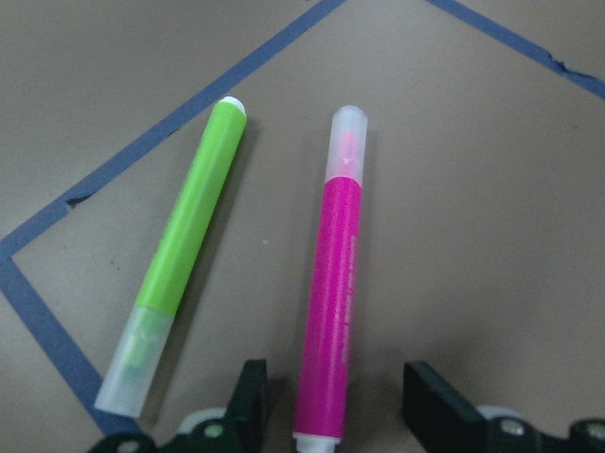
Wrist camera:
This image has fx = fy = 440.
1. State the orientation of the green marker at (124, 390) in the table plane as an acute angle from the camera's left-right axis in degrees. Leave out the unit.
76
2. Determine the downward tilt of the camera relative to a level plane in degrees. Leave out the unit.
65
